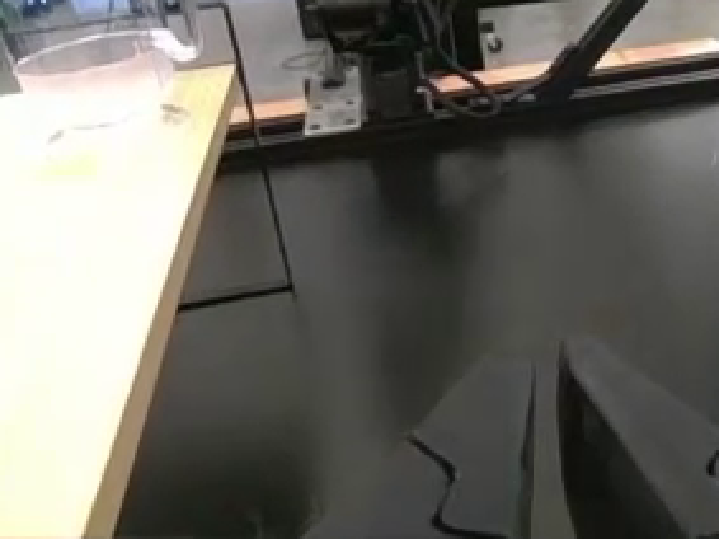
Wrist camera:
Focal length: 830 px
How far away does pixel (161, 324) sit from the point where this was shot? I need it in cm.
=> Roughly 25.5 cm
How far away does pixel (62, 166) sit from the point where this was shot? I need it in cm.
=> Roughly 37.9 cm
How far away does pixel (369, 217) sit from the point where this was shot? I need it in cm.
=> Roughly 60.6 cm
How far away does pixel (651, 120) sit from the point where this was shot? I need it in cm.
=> Roughly 67.2 cm
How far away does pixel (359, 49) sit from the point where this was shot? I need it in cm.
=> Roughly 71.2 cm
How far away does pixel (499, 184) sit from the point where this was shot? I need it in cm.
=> Roughly 61.9 cm
